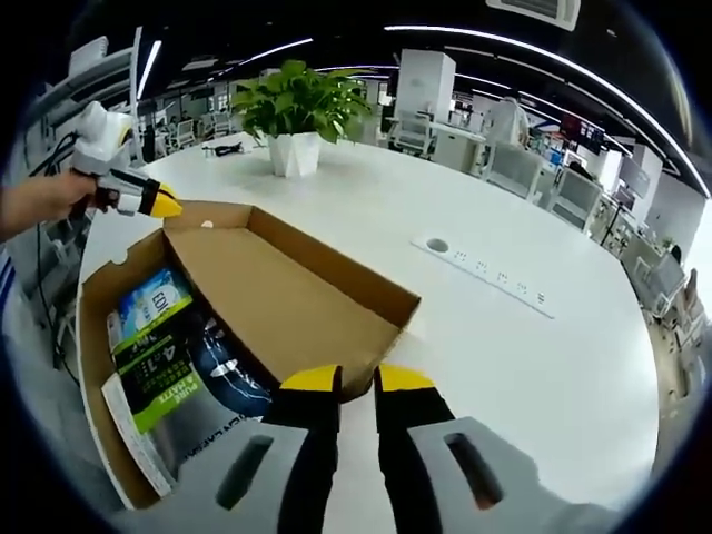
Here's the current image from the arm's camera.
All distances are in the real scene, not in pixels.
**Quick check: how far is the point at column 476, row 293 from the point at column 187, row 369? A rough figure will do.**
0.36 m

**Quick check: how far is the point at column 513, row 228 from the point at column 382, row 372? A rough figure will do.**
0.56 m

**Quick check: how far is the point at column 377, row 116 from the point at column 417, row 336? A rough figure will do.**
5.94 m

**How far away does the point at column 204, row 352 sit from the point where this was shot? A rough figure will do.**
0.15 m

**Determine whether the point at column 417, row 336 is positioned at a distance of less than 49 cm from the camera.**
yes

